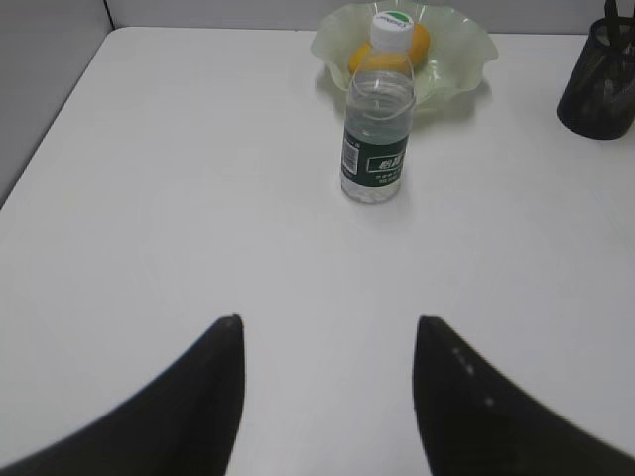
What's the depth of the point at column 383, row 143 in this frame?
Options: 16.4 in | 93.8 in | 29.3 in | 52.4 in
16.4 in
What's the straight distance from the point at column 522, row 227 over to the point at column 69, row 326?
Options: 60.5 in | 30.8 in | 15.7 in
15.7 in
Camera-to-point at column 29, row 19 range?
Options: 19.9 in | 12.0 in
19.9 in
